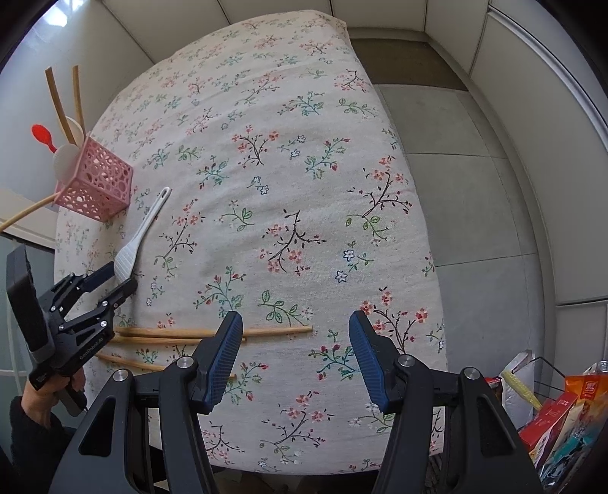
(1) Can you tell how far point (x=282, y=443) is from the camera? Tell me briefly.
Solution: From the lens, point (x=282, y=443) is about 16.2cm away.
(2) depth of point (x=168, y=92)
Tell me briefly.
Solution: From the lens, point (x=168, y=92) is about 30.5cm away.
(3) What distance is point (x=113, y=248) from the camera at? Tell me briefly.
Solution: Seen from the camera, point (x=113, y=248) lies at a depth of 24.6cm.
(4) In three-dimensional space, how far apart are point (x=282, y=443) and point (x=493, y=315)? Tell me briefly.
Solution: Point (x=282, y=443) and point (x=493, y=315) sit about 54.3cm from each other.
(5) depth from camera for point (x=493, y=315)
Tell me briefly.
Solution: In this image, the depth of point (x=493, y=315) is roughly 40.1cm.
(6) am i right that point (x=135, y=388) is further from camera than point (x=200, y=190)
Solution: no
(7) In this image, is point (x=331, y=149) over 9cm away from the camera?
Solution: yes
